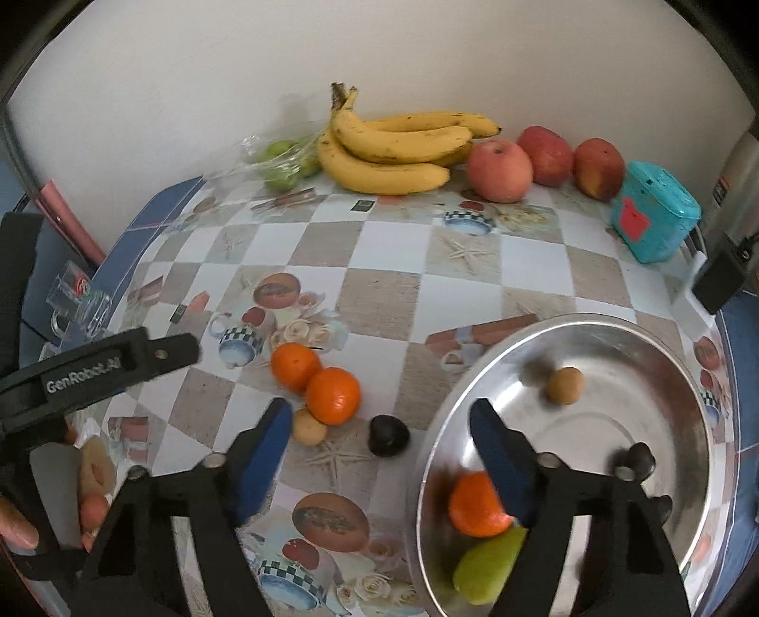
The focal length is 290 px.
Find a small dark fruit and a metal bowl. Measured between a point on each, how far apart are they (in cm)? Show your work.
Small dark fruit: pixel (388, 434), depth: about 16.1 cm
Metal bowl: pixel (610, 354), depth: about 15.8 cm
Difference in the image plane: about 16.5 cm
Depth difference = 16.1 - 15.8 = 0.3 cm
Straight-line distance = sqrt(difference in the image plane^2 + depth difference^2) = sqrt(16.5^2 + 0.3^2) = 16.5 cm
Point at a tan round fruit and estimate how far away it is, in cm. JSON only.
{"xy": [565, 388], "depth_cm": 15.2}
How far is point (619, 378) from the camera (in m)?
0.157
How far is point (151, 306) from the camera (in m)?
0.292
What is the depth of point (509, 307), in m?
0.207
